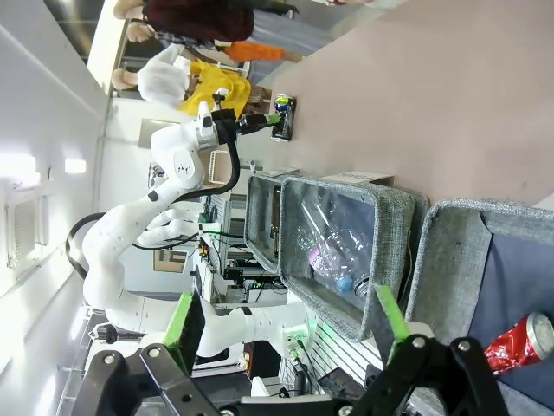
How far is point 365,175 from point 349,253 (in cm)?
14.5

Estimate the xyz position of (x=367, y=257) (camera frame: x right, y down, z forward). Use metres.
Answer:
(0.152, 0.075, 0.515)

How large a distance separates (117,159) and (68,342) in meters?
3.353

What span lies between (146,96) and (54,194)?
1.847 metres

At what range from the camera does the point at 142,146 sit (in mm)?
5435

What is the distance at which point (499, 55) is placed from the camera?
281 millimetres

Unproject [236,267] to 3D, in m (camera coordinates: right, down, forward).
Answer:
(-0.337, 0.441, 2.547)

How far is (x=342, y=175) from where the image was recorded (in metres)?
0.561

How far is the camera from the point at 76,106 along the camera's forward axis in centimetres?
338.9

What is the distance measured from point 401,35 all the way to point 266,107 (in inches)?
82.51

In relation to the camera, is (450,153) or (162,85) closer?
(450,153)

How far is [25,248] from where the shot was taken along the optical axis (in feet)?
7.317

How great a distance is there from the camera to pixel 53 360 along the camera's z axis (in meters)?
2.606

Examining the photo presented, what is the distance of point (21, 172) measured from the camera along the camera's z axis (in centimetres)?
209.8

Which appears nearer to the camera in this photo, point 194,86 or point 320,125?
point 320,125

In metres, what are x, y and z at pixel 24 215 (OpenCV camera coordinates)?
(-2.308, 0.015, 2.213)

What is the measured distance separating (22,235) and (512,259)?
125.86 inches

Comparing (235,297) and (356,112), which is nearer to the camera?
(356,112)

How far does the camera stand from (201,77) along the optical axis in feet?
7.691

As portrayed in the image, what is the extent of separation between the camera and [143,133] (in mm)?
5438

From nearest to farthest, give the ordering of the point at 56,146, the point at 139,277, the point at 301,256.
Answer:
the point at 301,256 < the point at 56,146 < the point at 139,277

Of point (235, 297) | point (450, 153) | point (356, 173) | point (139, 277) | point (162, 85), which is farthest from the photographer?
point (139, 277)

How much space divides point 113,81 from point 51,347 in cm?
286.2
